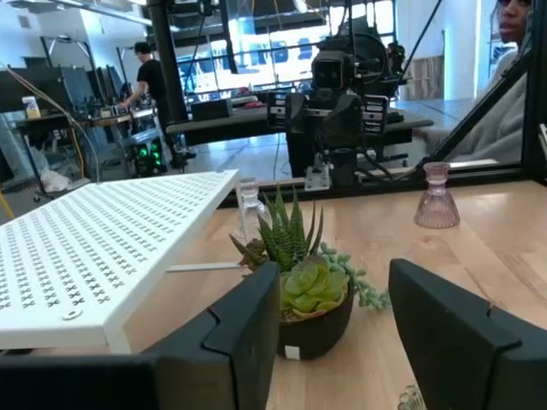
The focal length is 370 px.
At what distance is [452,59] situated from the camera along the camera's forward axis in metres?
5.167

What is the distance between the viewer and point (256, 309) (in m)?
0.074

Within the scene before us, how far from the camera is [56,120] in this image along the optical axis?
162.74 inches

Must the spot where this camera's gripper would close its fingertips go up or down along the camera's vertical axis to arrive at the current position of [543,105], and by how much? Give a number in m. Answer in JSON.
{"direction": "up", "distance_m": 0.198}

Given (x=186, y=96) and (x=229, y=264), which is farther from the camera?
(x=186, y=96)

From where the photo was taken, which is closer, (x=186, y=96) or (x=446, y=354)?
(x=446, y=354)

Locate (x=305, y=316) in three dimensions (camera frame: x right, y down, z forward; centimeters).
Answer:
(2.7, 9.0, 29.6)

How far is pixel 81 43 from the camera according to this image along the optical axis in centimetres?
511.5

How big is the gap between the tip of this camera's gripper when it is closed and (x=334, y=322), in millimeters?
221

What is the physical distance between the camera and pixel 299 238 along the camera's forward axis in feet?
1.140

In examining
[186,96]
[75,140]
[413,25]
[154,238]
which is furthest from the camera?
[413,25]

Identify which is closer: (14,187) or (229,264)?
(229,264)

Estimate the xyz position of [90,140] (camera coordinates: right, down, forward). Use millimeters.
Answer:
(-2185, -771, 4554)

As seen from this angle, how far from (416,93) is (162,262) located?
19.563 feet

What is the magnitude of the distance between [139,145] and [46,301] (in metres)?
4.860

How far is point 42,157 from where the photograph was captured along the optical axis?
4.605 metres

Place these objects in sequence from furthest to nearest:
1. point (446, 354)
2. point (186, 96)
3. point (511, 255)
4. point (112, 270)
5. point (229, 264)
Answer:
point (186, 96)
point (229, 264)
point (511, 255)
point (112, 270)
point (446, 354)

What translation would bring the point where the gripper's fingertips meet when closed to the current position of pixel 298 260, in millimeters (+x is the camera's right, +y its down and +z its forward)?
(6, 31, 233)

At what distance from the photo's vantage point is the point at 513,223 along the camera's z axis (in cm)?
51.9

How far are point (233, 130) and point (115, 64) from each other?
16.631ft

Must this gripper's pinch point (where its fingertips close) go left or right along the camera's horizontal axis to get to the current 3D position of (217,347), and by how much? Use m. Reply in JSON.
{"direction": "left", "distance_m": 0.026}

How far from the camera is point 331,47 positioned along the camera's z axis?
58.1cm

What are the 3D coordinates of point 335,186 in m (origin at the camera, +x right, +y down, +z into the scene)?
(0.126, -0.038, 0.741)

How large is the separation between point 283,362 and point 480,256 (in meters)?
0.289

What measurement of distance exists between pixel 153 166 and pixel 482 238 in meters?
4.637

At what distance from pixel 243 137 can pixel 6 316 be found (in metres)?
0.928

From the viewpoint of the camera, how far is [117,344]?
0.208 meters
